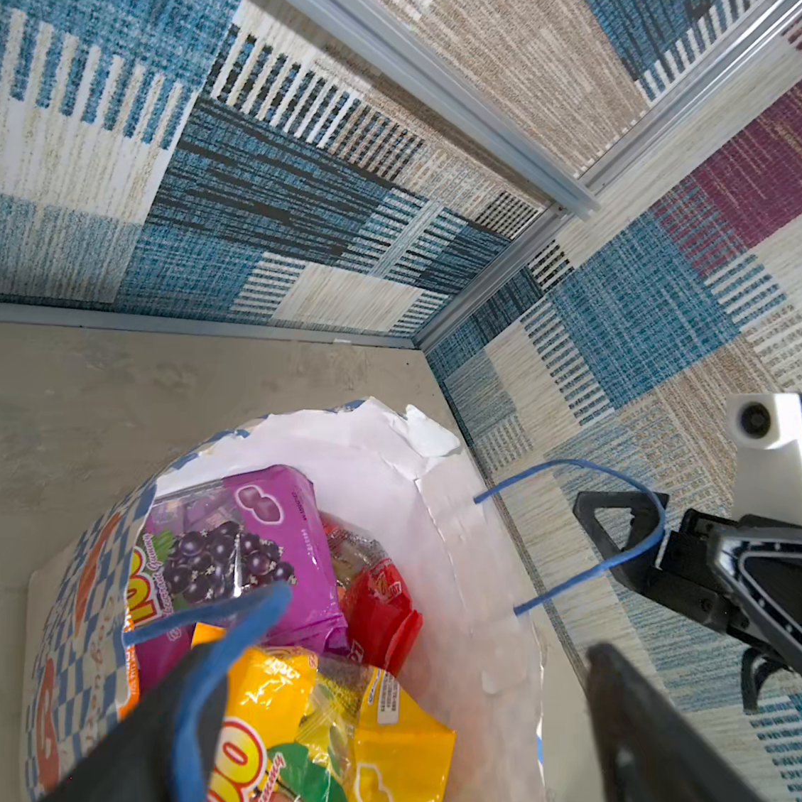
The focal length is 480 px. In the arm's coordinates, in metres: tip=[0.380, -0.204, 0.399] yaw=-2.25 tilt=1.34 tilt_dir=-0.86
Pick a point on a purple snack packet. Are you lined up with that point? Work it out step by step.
Purple snack packet: pixel (234, 533)
Going straight down, the gripper lands: below the picture
Offset right in the picture ≈ 0.019 m
Offset up in the picture ≈ 0.134 m
Picture right, in the arm's axes = (cos(yaw), sin(yaw)) = (cos(-2.25), sin(-2.25)) = (-0.628, -0.778)
Picture up, in the arm's axes = (-sin(yaw), cos(yaw)) = (0.778, -0.628)
Move = offset right × picture right + offset up × picture up = 0.019 × (-0.628, -0.778) + 0.134 × (0.778, -0.628) = (0.092, -0.099) m
Goal = tip + move = (0.380, -0.204) + (0.092, -0.099) = (0.472, -0.303) m
Distance to move = √(0.092² + (-0.099)²) = 0.135 m
Lined up (within 0.02 m)? 0.135 ≥ 0.02, so no
